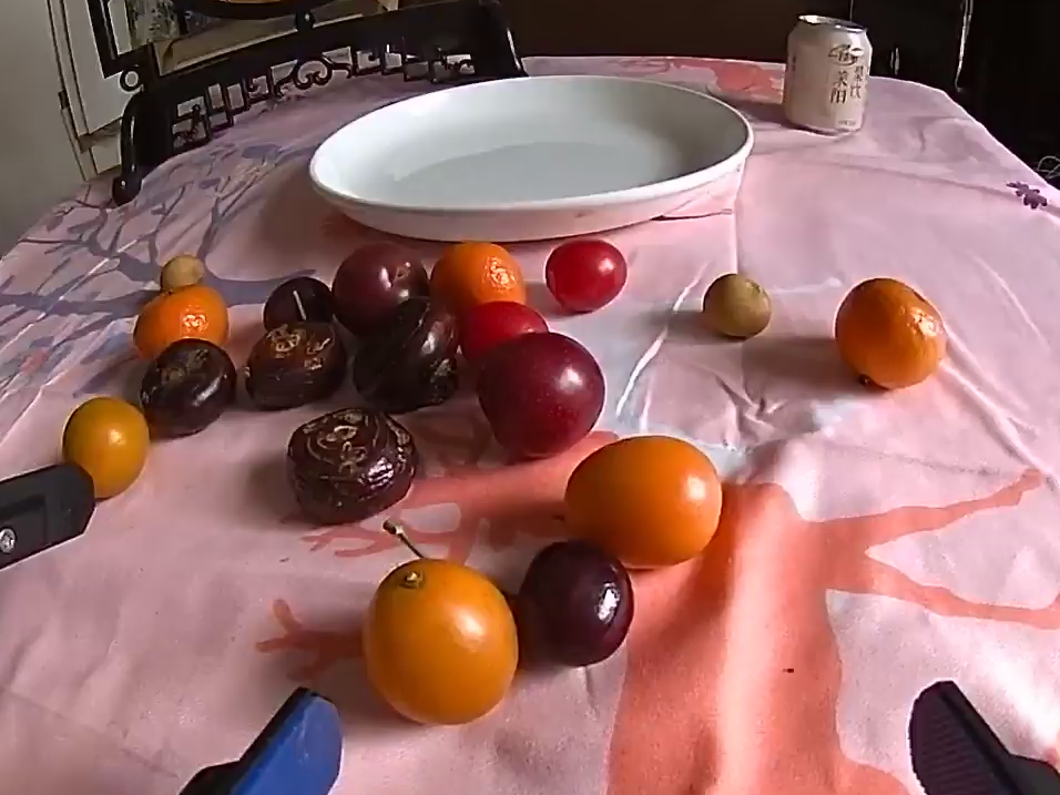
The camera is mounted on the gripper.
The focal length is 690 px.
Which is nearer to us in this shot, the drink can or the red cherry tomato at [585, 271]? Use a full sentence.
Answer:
Between the red cherry tomato at [585, 271] and the drink can, the nearer to the camera turns out to be the red cherry tomato.
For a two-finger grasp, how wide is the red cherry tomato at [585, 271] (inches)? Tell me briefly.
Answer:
The red cherry tomato at [585, 271] is roughly 1.3 in across.
